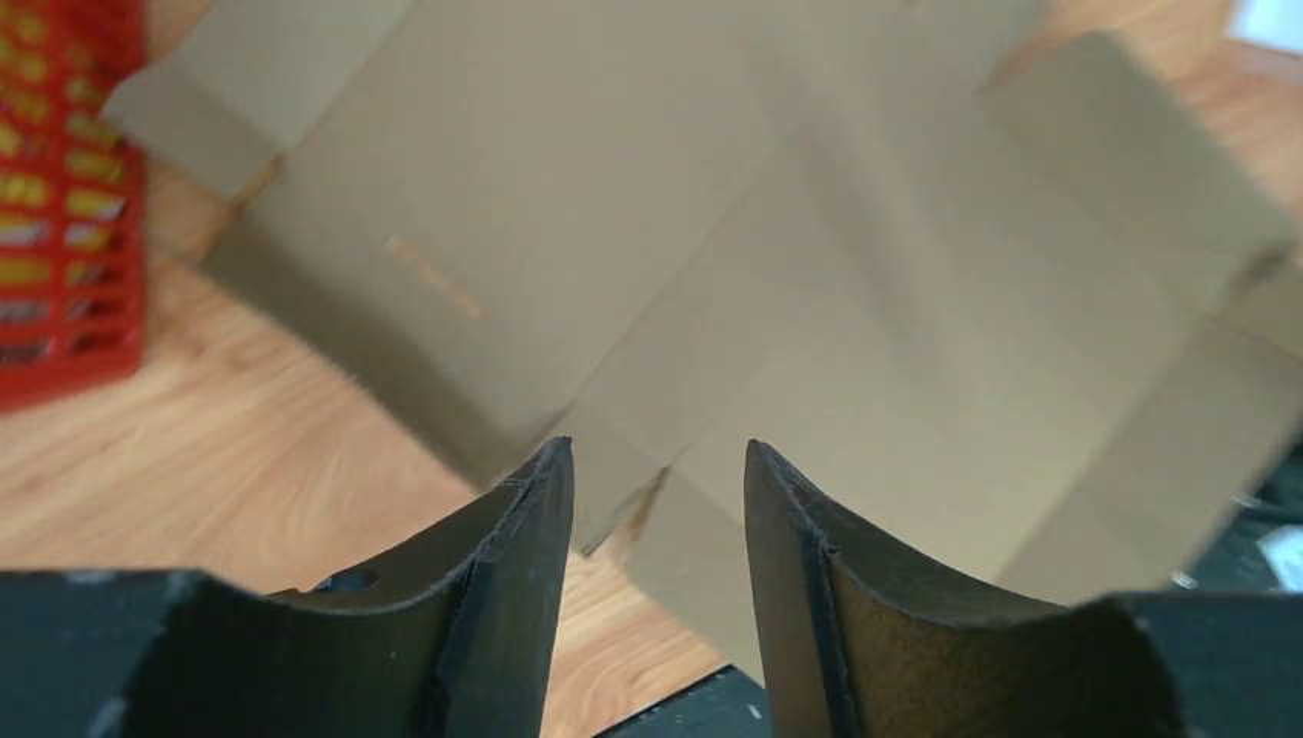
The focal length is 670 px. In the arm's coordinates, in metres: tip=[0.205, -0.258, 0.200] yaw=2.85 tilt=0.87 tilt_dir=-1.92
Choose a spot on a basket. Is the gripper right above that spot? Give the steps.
Basket: at (69, 39)
Going straight down, the gripper lands at: (635, 399)
Gap right in the picture ≈ -0.224 m
Gap up in the picture ≈ 0.144 m
Picture right, in the arm's axes = (cos(yaw), sin(yaw)) = (cos(2.85), sin(2.85)) = (-0.958, 0.287)
Picture up, in the arm's axes = (-sin(yaw), cos(yaw)) = (-0.287, -0.958)
Move = gap right · picture right + gap up · picture up = -0.224 · (-0.958, 0.287) + 0.144 · (-0.287, -0.958) = (0.173, -0.202) m
Target = tip + move = (0.205, -0.258) + (0.173, -0.202) = (0.378, -0.460) m
Distance to move = √(0.173² + (-0.202)²) = 0.266 m
Lined up (within 0.02 m)? 0.266 ≥ 0.02, so no
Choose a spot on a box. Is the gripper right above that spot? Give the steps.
Box: at (667, 229)
Going straight down, the gripper lands at: (635, 399)
Gap right in the picture ≈ 0.015 m
Gap up in the picture ≈ 0.086 m
Picture right, in the arm's axes = (cos(yaw), sin(yaw)) = (cos(2.85), sin(2.85)) = (-0.958, 0.287)
Picture up, in the arm's axes = (-sin(yaw), cos(yaw)) = (-0.287, -0.958)
Move = gap right · picture right + gap up · picture up = 0.015 · (-0.958, 0.287) + 0.086 · (-0.287, -0.958) = (-0.039, -0.078) m
Target = tip + move = (0.205, -0.258) + (-0.039, -0.078) = (0.166, -0.336) m
Distance to move = √((-0.039)² + (-0.078)²) = 0.087 m
Lined up (within 0.02 m)? 0.087 ≥ 0.02, so no
